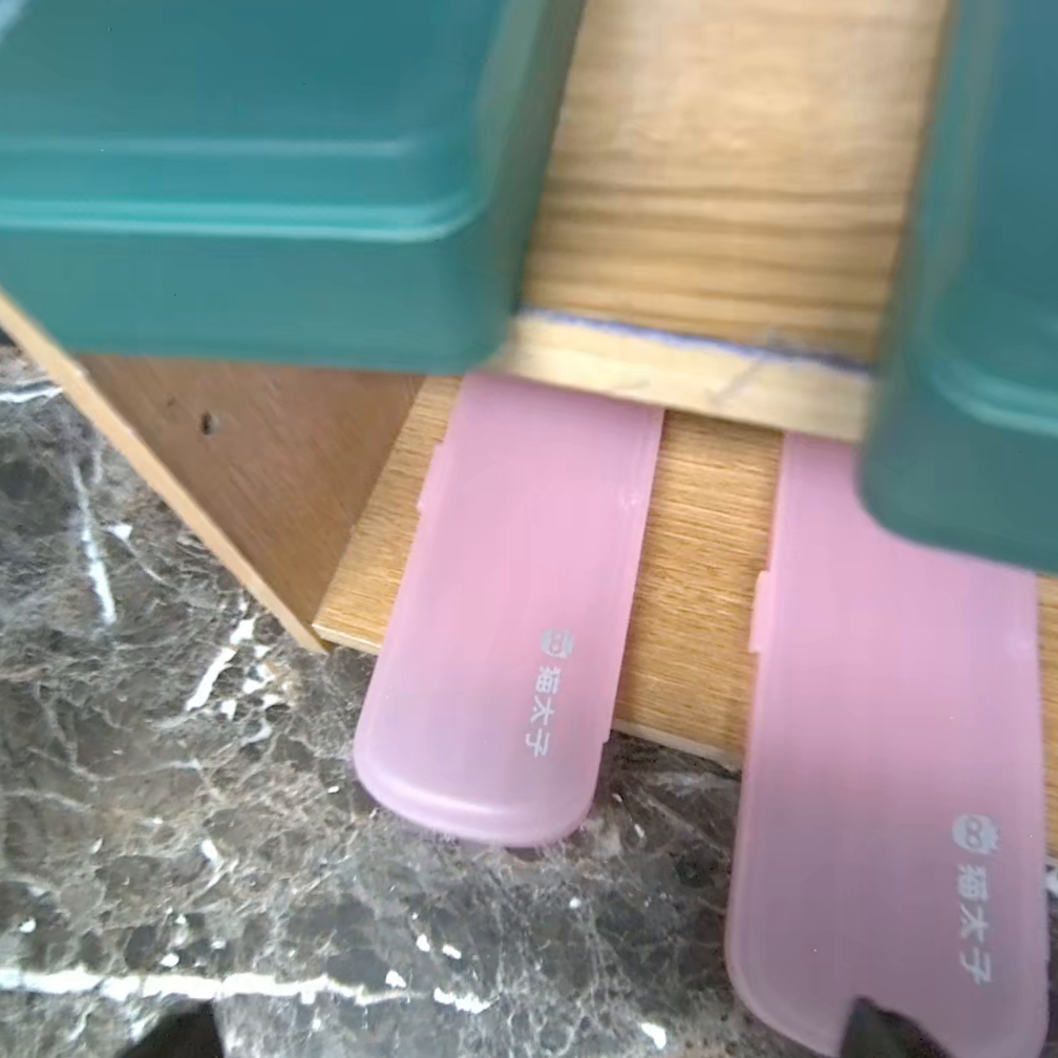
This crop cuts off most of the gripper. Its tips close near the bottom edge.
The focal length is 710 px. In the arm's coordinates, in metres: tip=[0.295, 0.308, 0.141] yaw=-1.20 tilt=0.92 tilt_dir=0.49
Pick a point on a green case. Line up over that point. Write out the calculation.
Green case: pixel (228, 175)
Spot straight below the gripper: (590, 1014)
Offset right in the picture ≈ -0.022 m
Offset up in the picture ≈ 0.074 m
Picture right, in the arm's axes = (cos(yaw), sin(yaw)) = (cos(-1.20), sin(-1.20)) = (0.362, -0.932)
Picture up, in the arm's axes = (-sin(yaw), cos(yaw)) = (0.932, 0.362)
Move = offset right × picture right + offset up × picture up = -0.022 × (0.362, -0.932) + 0.074 × (0.932, 0.362) = (0.061, 0.047) m
Target = tip + move = (0.295, 0.308) + (0.061, 0.047) = (0.356, 0.355) m
Length of the move = √(0.061² + 0.047²) = 0.077 m
Lined up already (within 0.02 m)? 0.077 ≥ 0.02, so no
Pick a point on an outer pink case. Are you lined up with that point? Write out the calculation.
Outer pink case: pixel (486, 717)
Spot straight below the gripper: (590, 1014)
Offset right in the picture ≈ -0.026 m
Offset up in the picture ≈ 0.073 m
Picture right, in the arm's axes = (cos(yaw), sin(yaw)) = (cos(-1.20), sin(-1.20)) = (0.362, -0.932)
Picture up, in the arm's axes = (-sin(yaw), cos(yaw)) = (0.932, 0.362)
Move = offset right × picture right + offset up × picture up = -0.026 × (0.362, -0.932) + 0.073 × (0.932, 0.362) = (0.059, 0.051) m
Target = tip + move = (0.295, 0.308) + (0.059, 0.051) = (0.354, 0.359) m
Length of the move = √(0.059² + 0.051²) = 0.078 m
Lined up (within 0.02 m)? 0.078 ≥ 0.02, so no
